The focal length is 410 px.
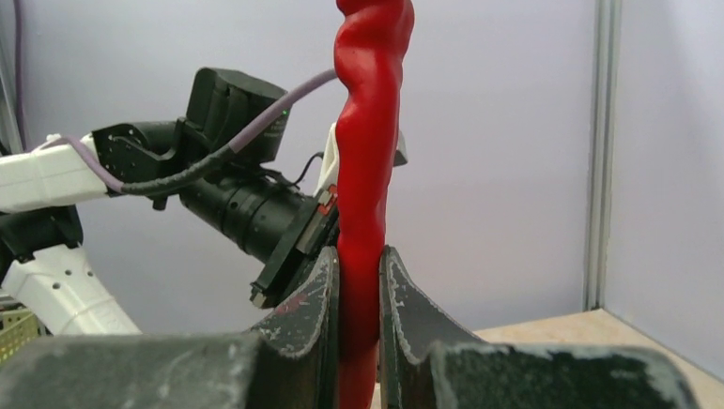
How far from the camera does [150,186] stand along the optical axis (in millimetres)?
309

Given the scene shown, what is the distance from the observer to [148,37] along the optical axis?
2.100 feet

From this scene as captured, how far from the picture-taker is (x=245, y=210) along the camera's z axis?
0.297 meters

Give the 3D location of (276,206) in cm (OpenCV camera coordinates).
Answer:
(-6.2, 0.2, 29.7)

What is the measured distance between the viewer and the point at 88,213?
2.247 feet

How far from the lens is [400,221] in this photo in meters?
0.768

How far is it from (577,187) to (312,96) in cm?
55.8

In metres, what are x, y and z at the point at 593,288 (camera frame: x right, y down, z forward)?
(0.493, 0.179, 0.843)

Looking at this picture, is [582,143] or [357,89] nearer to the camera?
[357,89]

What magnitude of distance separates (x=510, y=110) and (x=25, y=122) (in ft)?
2.659

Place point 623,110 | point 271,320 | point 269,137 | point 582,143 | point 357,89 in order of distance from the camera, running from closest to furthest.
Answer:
1. point 271,320
2. point 357,89
3. point 269,137
4. point 623,110
5. point 582,143

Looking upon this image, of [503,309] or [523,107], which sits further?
[503,309]

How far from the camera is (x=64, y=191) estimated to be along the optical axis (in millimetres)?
387

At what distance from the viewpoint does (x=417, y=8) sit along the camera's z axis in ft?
2.282

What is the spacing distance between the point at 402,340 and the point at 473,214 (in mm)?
746

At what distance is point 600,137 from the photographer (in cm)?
77.5

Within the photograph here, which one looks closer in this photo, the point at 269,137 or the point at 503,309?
the point at 269,137

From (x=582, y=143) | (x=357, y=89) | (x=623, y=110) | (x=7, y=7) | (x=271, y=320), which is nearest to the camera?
(x=271, y=320)

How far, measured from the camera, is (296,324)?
8.2cm

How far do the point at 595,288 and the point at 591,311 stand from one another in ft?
0.217

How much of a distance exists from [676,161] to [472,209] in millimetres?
342

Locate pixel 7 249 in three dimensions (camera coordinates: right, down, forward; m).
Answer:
(-0.366, 0.047, 0.427)

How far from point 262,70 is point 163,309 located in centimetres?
45.6
